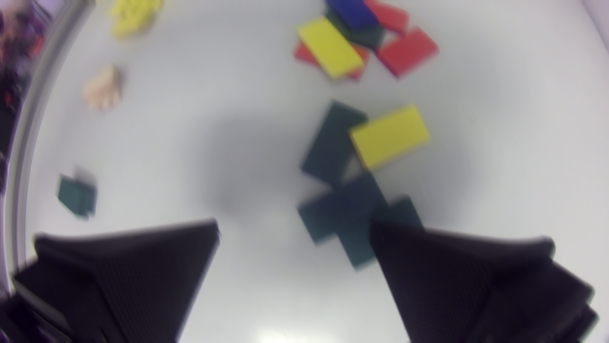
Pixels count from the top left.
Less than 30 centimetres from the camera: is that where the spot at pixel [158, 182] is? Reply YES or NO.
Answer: YES
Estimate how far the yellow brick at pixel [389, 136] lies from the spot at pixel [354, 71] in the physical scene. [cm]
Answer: roughly 4.3 centimetres
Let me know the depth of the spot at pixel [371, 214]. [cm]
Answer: Roughly 12.1 centimetres from the viewpoint.
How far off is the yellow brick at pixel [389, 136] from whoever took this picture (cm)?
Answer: Around 12.3 centimetres.
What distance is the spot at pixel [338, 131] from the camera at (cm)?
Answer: 12.9 centimetres or so.
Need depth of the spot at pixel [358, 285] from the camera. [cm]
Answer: The depth is 12.0 centimetres.
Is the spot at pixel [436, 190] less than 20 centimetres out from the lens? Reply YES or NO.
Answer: YES
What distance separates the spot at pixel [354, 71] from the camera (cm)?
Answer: About 13.2 centimetres.
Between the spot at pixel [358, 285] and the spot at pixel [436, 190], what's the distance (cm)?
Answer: I'd say 6.7 centimetres.
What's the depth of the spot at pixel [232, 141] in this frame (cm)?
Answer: The depth is 13.9 centimetres.
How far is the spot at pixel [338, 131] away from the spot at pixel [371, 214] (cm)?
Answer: roughly 4.7 centimetres
